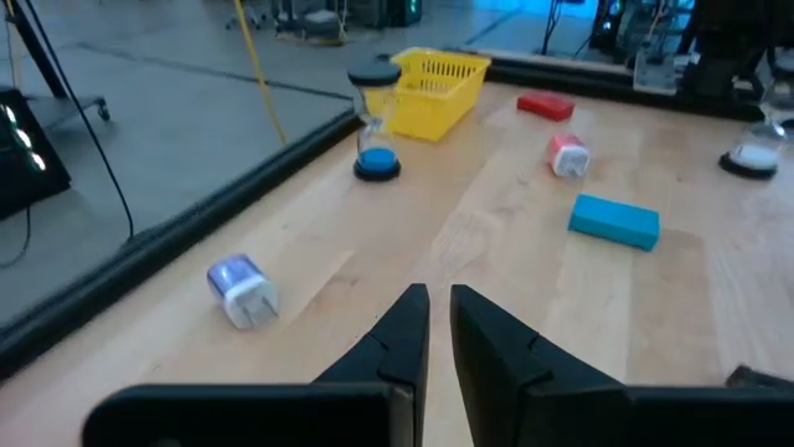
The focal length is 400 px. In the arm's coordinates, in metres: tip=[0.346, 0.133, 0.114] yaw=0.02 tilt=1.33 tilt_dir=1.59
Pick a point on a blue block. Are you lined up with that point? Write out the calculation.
Blue block: pixel (612, 221)
Where the gripper would land if lowered straight down: below the image
Gap right in the image ≈ 0.151 m
Gap up in the image ≈ 0.174 m
Image right, in the arm's axes = (cos(yaw), sin(yaw)) = (cos(0.02), sin(0.02)) = (1.000, 0.020)
Image up, in the arm's axes = (-sin(yaw), cos(yaw)) = (-0.020, 1.000)
Move = gap right × image right + gap up × image up = 0.151 × (1.000, 0.020) + 0.174 × (-0.020, 1.000) = (0.148, 0.177) m
Goal = tip + move = (0.346, 0.133) + (0.148, 0.177) = (0.494, 0.310) m
Length of the move = √(0.148² + 0.177²) = 0.231 m
Lined up (within 0.02 m)? 0.231 ≥ 0.02, so no
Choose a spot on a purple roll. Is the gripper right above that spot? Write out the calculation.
Purple roll: pixel (242, 288)
Where the gripper would land if lowered straight down: below the image
Gap right in the image ≈ -0.102 m
Gap up in the image ≈ 0.092 m
Image right, in the arm's axes = (cos(yaw), sin(yaw)) = (cos(0.02), sin(0.02)) = (1.000, 0.020)
Image up, in the arm's axes = (-sin(yaw), cos(yaw)) = (-0.020, 1.000)
Move = gap right × image right + gap up × image up = -0.102 × (1.000, 0.020) + 0.092 × (-0.020, 1.000) = (-0.104, 0.090) m
Goal = tip + move = (0.346, 0.133) + (-0.104, 0.090) = (0.242, 0.223) m
Length of the move = √((-0.104)² + 0.090²) = 0.138 m
Lined up (within 0.02 m)? 0.138 ≥ 0.02, so no
